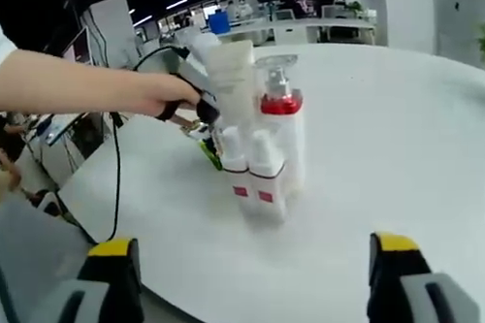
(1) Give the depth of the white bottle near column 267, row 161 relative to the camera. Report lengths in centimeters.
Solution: Depth: 17.3 centimeters.
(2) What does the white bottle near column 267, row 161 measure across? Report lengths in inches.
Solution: roughly 1.1 inches
